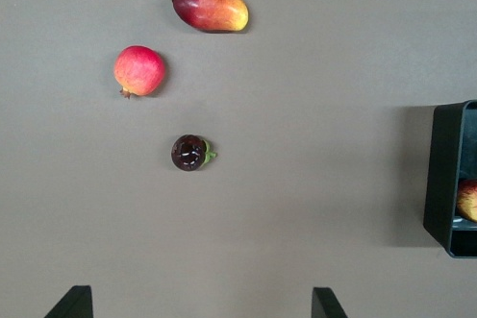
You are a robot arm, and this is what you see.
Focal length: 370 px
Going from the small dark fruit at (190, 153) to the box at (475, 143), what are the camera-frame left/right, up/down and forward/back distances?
right: 48.6 cm; up: 1.7 cm; forward: 1.9 cm
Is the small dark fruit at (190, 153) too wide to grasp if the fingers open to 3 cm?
yes
